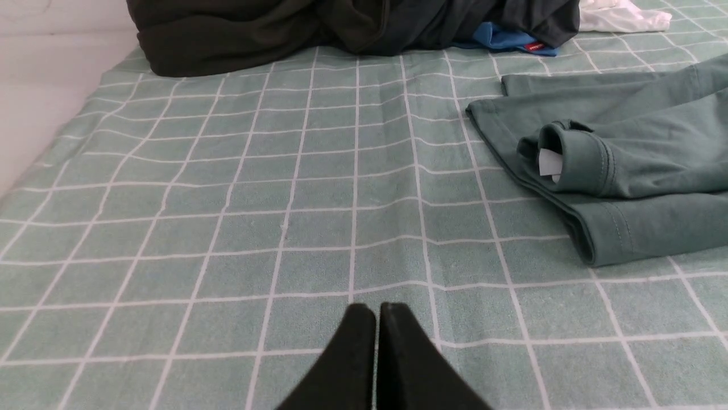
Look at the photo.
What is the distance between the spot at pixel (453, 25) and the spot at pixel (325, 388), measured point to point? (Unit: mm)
534mm.

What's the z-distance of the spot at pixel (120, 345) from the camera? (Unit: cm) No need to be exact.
29cm.

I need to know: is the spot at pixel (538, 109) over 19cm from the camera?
Yes.

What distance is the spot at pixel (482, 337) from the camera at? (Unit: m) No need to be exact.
0.27m.

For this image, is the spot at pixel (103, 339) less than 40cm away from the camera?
Yes.

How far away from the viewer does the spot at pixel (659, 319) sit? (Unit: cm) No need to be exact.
27cm.

